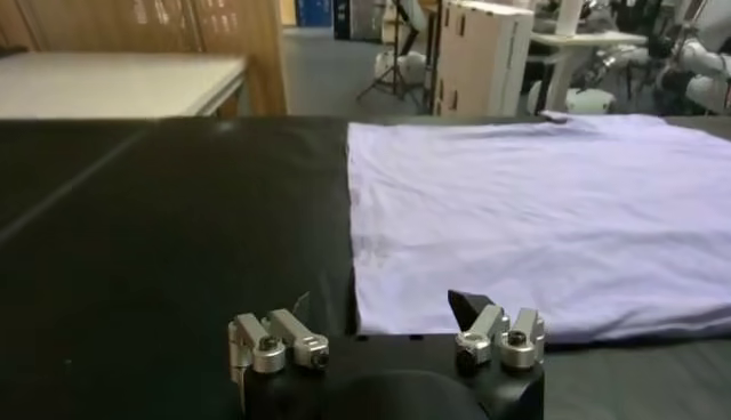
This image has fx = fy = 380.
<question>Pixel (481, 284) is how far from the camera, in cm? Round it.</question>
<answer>25 cm</answer>
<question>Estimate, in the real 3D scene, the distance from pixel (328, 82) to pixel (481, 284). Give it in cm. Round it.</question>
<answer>276 cm</answer>
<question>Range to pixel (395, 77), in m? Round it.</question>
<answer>2.77 m</answer>
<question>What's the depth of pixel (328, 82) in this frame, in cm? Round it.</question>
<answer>279 cm</answer>
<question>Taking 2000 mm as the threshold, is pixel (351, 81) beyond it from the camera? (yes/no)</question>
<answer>Yes</answer>
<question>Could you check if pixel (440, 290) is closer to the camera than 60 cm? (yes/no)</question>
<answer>Yes</answer>
